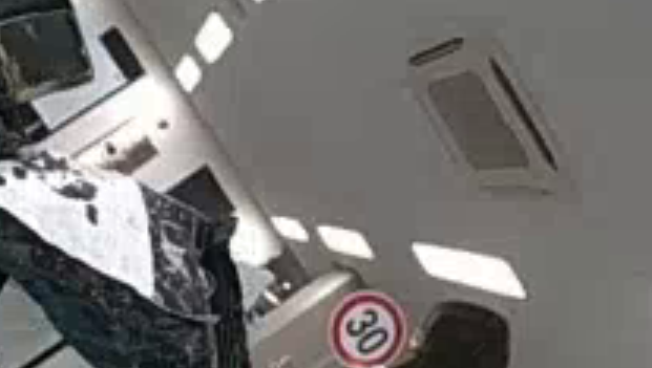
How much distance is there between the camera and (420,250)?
17.014 ft

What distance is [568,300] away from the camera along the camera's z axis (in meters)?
3.943

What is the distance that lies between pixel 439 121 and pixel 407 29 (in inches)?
21.44

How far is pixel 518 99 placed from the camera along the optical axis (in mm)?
3195

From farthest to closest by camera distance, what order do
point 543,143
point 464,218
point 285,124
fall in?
point 285,124 → point 464,218 → point 543,143

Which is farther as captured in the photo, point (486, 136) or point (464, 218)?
point (464, 218)

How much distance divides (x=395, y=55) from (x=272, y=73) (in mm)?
1855

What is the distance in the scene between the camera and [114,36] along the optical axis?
25.213ft

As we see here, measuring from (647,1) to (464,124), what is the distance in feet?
4.543

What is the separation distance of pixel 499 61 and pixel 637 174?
736mm

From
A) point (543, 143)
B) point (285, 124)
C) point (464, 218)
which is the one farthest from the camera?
point (285, 124)

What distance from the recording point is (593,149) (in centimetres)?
301.0

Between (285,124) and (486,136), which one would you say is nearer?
(486,136)

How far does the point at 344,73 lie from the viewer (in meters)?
4.488

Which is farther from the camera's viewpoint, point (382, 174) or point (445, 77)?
point (382, 174)

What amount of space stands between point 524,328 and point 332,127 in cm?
193.6

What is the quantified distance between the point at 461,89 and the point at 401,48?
450 mm

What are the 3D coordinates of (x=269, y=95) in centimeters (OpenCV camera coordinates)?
(-51.2, -76.3, 594.6)

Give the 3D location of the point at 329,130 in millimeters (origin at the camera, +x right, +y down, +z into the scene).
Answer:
(1, -406, 5289)

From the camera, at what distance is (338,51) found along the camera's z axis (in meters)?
4.388

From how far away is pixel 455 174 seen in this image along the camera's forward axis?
13.501 feet

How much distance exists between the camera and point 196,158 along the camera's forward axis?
26.849 ft

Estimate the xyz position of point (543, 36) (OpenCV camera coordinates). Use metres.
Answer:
(0.837, -0.581, 2.850)
